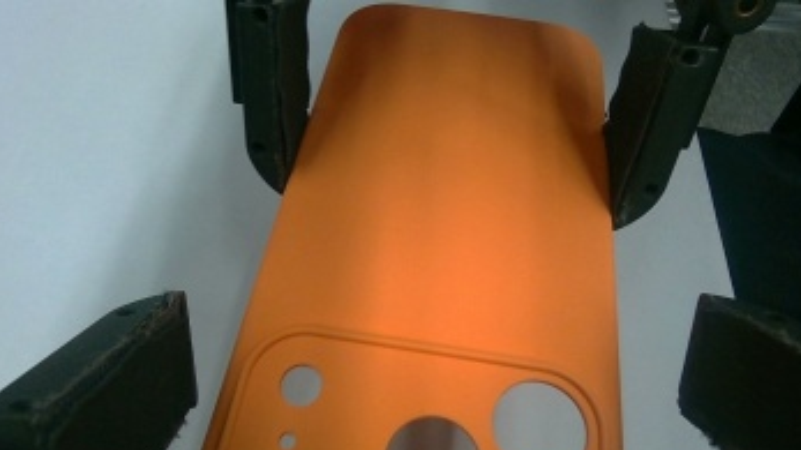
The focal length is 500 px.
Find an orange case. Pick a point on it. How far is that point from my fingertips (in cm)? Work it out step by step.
Where the fingertips would meet: pixel (435, 310), depth ≈ 11.4 cm
Orange case: pixel (435, 289), depth ≈ 8.9 cm
Ahead = object depth - fingertip depth = 8.9 - 11.4 = -2.5 cm
Right of the fingertips ≈ -0.2 cm
Down from the fingertips ≈ -0.5 cm
Total distance = √(ahead² + right² + down²) = √((-2.5)² + (-0.2)² + (-0.5)²) = 2.6 cm
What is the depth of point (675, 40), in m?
0.086
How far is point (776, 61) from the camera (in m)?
1.377
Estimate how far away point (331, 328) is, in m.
0.084
